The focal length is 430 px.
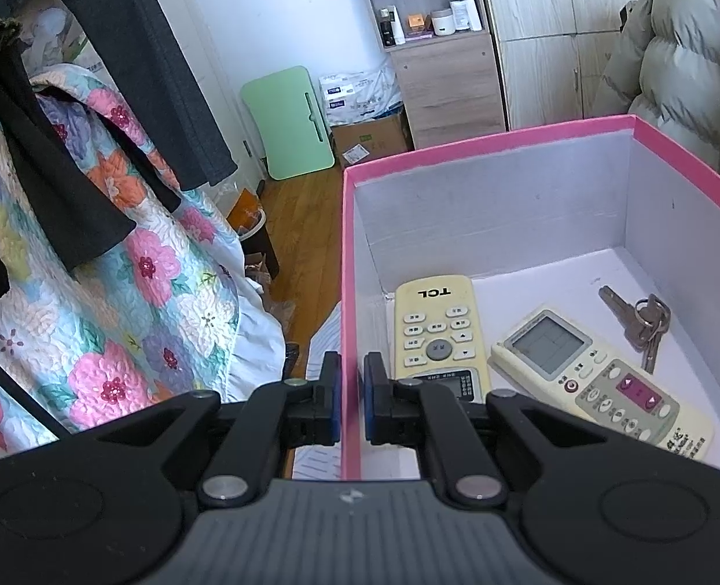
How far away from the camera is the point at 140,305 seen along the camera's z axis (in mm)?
800

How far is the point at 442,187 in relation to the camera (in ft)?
0.864

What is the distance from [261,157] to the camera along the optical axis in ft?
7.718

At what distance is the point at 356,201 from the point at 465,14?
1.781 metres

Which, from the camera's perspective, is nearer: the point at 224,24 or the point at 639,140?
the point at 639,140

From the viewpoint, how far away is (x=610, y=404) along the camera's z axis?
0.194m

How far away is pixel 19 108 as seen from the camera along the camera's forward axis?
53.1 centimetres

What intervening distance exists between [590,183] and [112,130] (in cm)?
86.4

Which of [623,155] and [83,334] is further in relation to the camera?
[83,334]

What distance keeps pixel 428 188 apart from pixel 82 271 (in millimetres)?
672

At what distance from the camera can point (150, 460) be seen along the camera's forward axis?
6.4cm

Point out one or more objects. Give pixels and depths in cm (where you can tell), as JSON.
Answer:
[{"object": "floral quilt", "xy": [123, 320], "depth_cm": 74.0}, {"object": "screen", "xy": [548, 343], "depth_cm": 23.8}, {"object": "cream TCL remote", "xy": [439, 332], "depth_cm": 26.7}, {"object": "grey puffer jacket", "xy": [719, 77]}, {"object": "pink box", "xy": [517, 139], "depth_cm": 24.0}]

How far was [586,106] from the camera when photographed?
5.563 feet

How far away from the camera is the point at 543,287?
0.290 meters

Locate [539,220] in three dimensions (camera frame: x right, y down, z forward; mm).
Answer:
(125, -49, 279)

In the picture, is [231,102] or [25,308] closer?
[25,308]

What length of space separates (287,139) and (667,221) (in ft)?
7.365

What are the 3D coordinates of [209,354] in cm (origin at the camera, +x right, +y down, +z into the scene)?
(-34.1, 14.5, 94.3)
